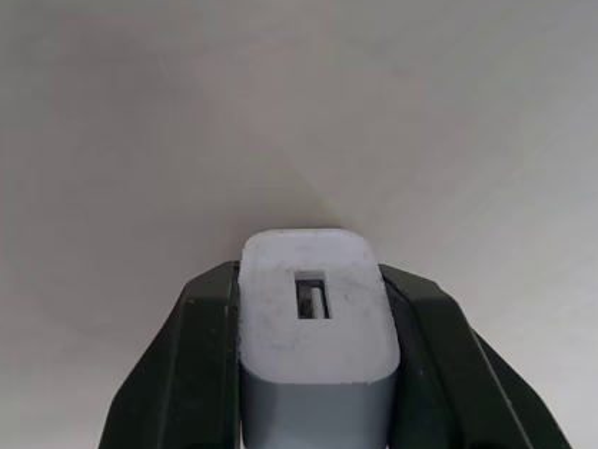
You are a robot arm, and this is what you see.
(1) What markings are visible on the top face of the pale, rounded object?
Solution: Faint dark smudges
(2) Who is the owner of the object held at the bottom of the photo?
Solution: Cannot be determined
(3) For this image, determine the depth of the spot at [262, 105]. Give it in centimetres.
Solution: I'd estimate 9 centimeters.
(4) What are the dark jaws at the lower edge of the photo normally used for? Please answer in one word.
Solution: Gripping
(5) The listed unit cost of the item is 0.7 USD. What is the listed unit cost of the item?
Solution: The listed unit cost is 0.7 USD.
